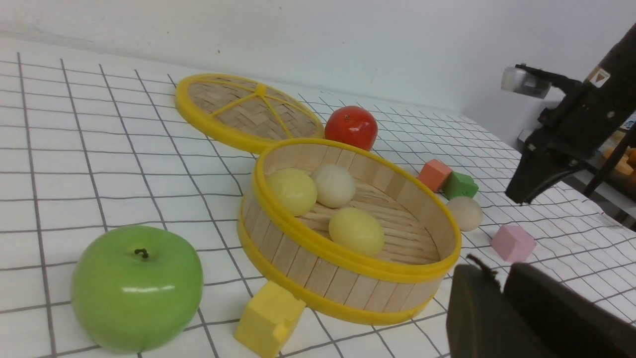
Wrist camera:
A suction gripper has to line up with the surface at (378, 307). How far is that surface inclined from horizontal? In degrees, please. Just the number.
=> 90
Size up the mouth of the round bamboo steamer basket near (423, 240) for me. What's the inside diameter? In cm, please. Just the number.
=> 20.9
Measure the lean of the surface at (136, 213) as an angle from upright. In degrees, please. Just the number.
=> 90
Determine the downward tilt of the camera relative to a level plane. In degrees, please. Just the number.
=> 28
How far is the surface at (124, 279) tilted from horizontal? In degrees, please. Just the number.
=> 32
